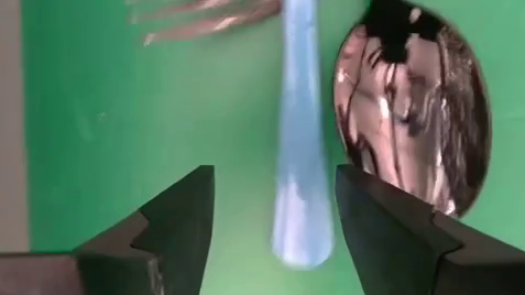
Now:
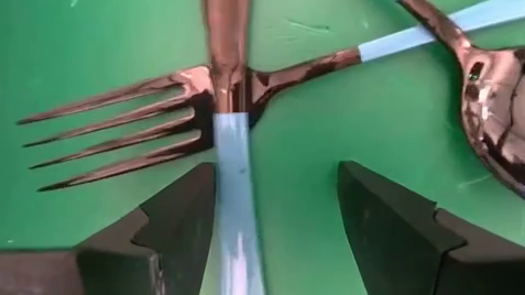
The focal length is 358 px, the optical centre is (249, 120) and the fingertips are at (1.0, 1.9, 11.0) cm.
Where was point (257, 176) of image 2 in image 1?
[325, 33]
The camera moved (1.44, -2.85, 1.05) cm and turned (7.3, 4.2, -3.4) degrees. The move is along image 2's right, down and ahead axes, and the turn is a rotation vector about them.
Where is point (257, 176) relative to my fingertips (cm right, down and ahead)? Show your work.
In image 1: (325, 33)
Lens distortion: small
Corrected for the turn = (325, 33) rotated by (-7.3, -4.2, 3.4) degrees = (300, 85)
Disparity in y = 85 - 176 = -91 px
Pixels from centre = 85 - 120 = -35 px
Depth = (focal length × move down - pixels from centre × move ahead) / disparity = (358 × (-2.85) - (-35) × 1.05) / (-91) = (-1020.3 - (-36.75)) / (-91) = -983.55 / (-91) = 10.8 cm
Right of the camera = (x - centre x) × depth / focal length = (257 - 249) × 10.8 / 358 = 0.2 cm
Down from the camera = (y - centre y) × depth / focal length = (176 - 120) × 10.8 / 358 = 1.7 cm
Offset = (right, down, depth) - fingertips = (0.2, 1.7, 10.8) - (1.0, 1.9, 11.0) = (-0.8, -0.2, -0.2) cm
Between the fingers? yes
